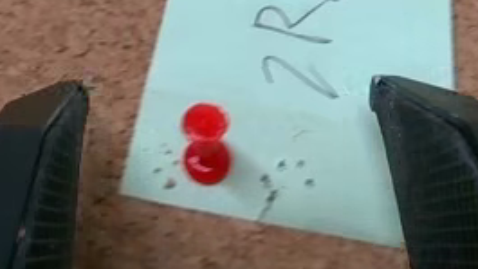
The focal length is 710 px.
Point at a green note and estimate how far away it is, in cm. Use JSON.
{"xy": [316, 46], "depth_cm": 12.4}
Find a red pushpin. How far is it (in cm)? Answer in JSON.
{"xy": [206, 163], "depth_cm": 11.0}
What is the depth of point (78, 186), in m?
0.105
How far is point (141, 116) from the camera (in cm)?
11.5
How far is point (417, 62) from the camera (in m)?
0.123
